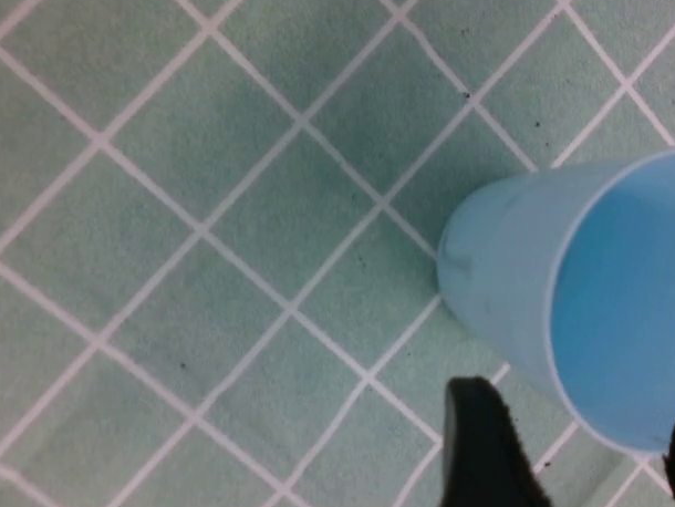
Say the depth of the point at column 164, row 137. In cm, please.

20.9

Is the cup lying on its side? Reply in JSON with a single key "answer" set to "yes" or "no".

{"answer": "yes"}

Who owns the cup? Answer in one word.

Unknown

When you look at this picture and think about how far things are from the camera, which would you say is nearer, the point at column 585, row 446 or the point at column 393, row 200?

point at column 393, row 200

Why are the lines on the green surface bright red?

The lines on the green surface are not red; they are a pale, whitish color.

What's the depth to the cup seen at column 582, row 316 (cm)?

23.3

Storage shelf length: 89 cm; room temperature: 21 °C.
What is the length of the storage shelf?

The storage shelf is 89 cm long.

